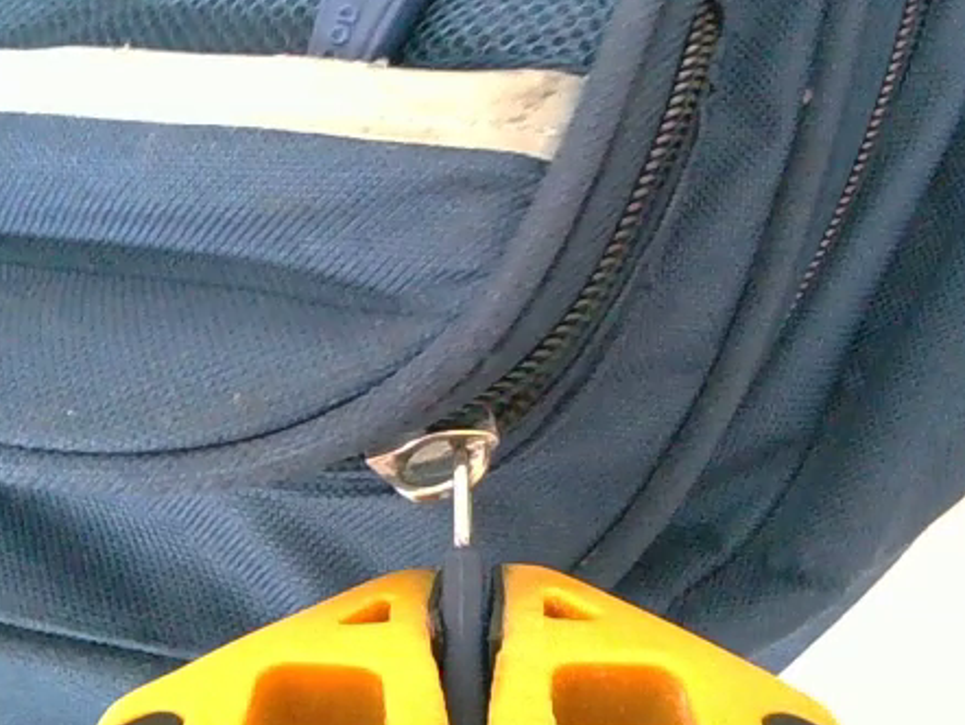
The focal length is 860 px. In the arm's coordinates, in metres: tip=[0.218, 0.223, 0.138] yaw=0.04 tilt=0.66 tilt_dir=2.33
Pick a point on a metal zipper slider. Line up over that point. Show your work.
Metal zipper slider: pixel (437, 464)
Spot straight below the gripper: (554, 560)
Error right in the picture ≈ -0.003 m
Error up in the picture ≈ 0.016 m
Picture right, in the arm's axes = (cos(yaw), sin(yaw)) = (cos(0.04), sin(0.04)) = (0.999, 0.040)
Picture up, in the arm's axes = (-sin(yaw), cos(yaw)) = (-0.040, 0.999)
Move = error right · picture right + error up · picture up = -0.003 · (0.999, 0.040) + 0.016 · (-0.040, 0.999) = (-0.004, 0.016) m
Goal = tip + move = (0.218, 0.223) + (-0.004, 0.016) = (0.214, 0.239) m
Length of the move = √((-0.004)² + 0.016²) = 0.016 m
Already lined up (within 0.02 m)? 0.016 < 0.02, so yes
